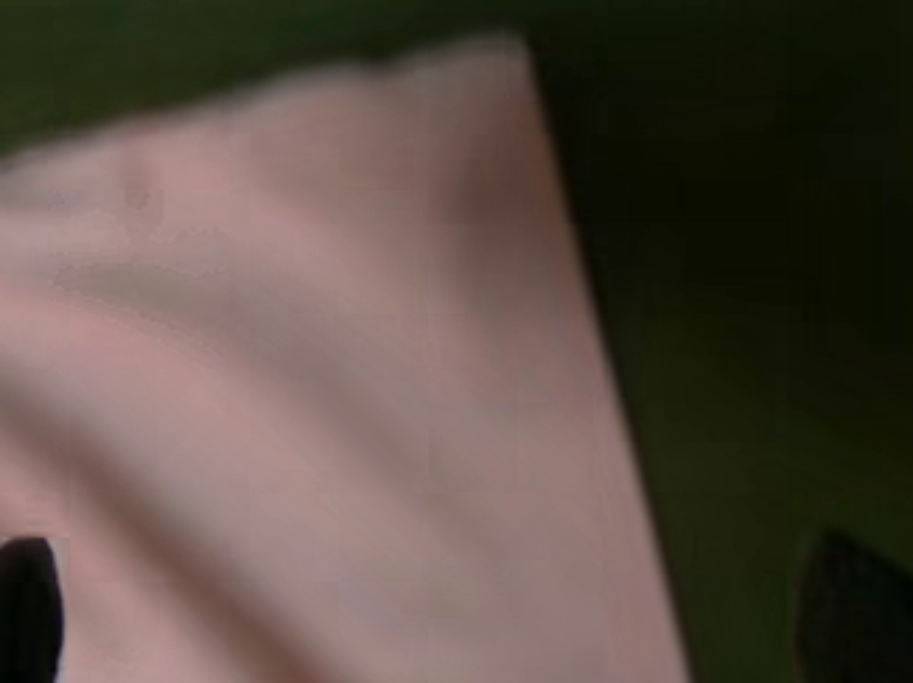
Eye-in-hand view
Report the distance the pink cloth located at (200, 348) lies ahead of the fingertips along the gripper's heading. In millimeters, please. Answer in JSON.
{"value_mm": 105}
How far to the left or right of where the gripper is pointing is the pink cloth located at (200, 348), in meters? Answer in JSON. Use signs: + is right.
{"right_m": -0.05}
